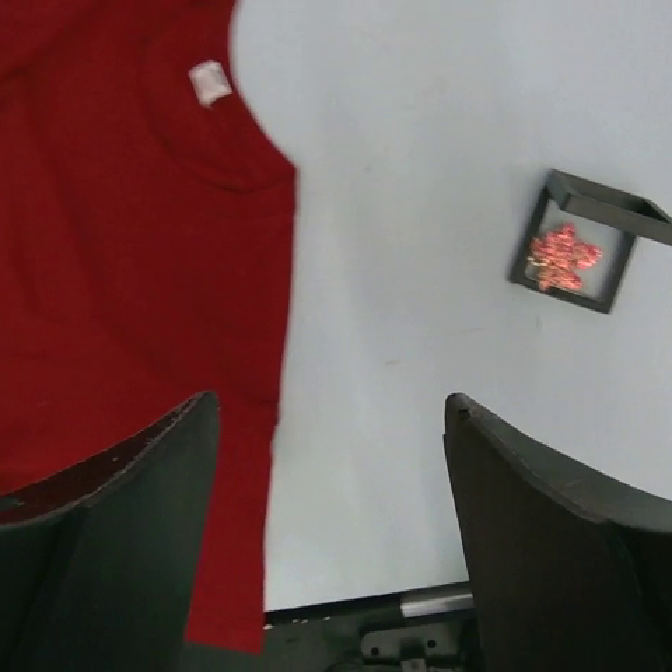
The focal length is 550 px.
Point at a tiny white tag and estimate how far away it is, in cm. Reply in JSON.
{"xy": [207, 76], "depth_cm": 36.8}
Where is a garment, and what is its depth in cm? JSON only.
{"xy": [86, 224], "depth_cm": 38.5}
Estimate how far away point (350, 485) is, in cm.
38.6
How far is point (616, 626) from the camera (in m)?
0.062
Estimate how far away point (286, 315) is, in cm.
37.7
